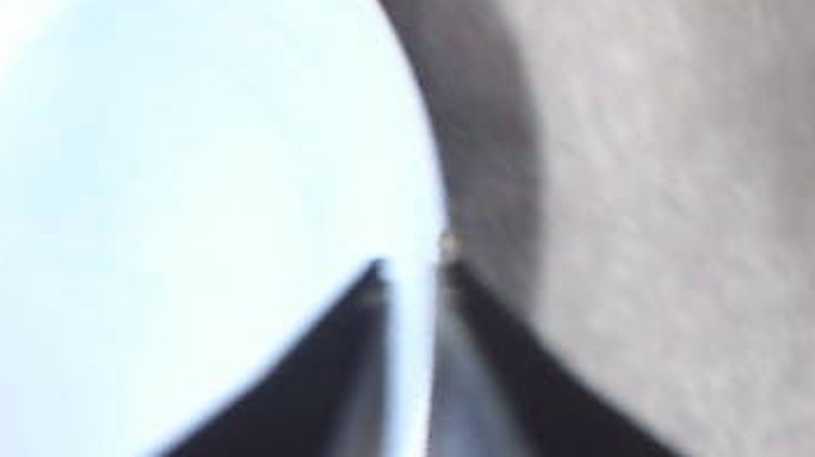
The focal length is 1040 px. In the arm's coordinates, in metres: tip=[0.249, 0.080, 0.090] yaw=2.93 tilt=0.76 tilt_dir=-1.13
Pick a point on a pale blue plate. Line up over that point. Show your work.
Pale blue plate: at (68, 200)
Spot straight below the gripper: (645, 327)
Error right in the picture ≈ -0.138 m
Error up in the picture ≈ 0.028 m
Picture right, in the arm's axes = (cos(yaw), sin(yaw)) = (cos(2.93), sin(2.93)) = (-0.978, 0.210)
Picture up, in the arm's axes = (-sin(yaw), cos(yaw)) = (-0.210, -0.978)
Move = error right × picture right + error up × picture up = -0.138 × (-0.978, 0.210) + 0.028 × (-0.210, -0.978) = (0.129, -0.056) m
Goal = tip + move = (0.249, 0.080) + (0.129, -0.056) = (0.378, 0.024) m
Distance to move = √(0.129² + (-0.056)²) = 0.141 m
Lined up already (within 0.02 m)? 0.141 ≥ 0.02, so no
